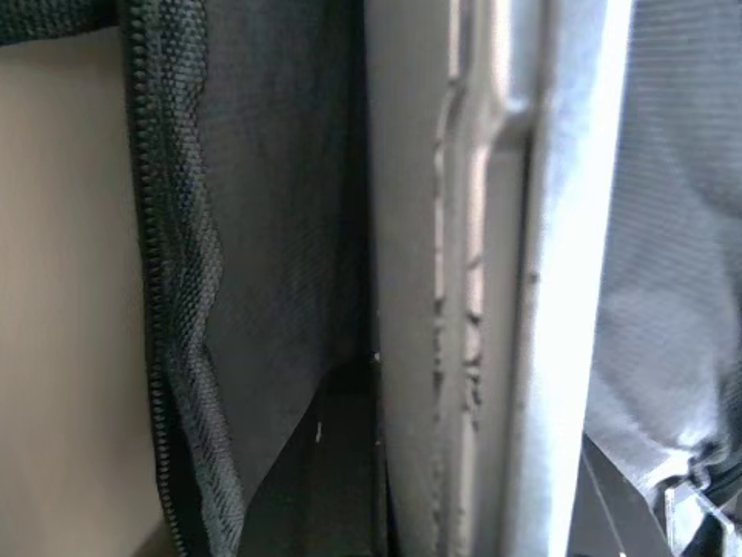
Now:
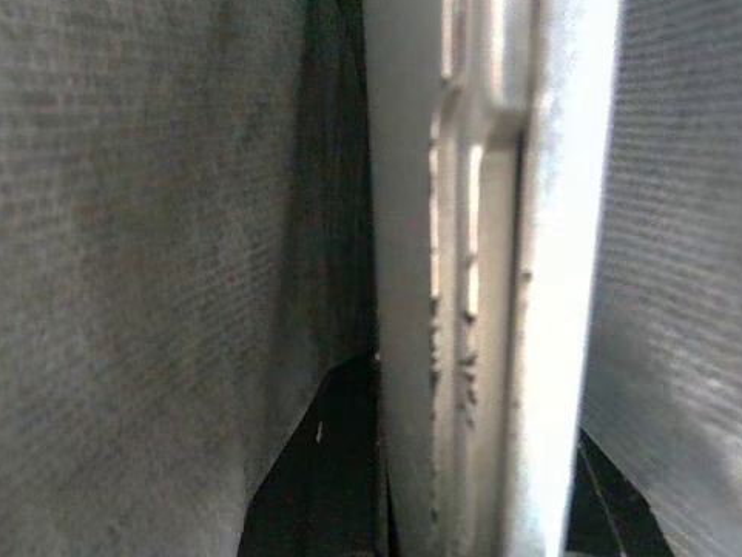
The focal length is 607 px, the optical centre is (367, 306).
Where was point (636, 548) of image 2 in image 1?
on the gripper
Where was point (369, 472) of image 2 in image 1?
on the gripper
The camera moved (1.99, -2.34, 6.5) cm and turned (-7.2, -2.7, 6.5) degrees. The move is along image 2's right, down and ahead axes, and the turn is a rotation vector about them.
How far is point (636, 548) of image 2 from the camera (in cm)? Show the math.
Same point in image 1: it moves with the camera, so can't triangulate
Depth ≈ 6.2 cm
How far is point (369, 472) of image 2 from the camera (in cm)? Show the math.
Same point in image 1: it moves with the camera, so can't triangulate
Depth ≈ 6.7 cm
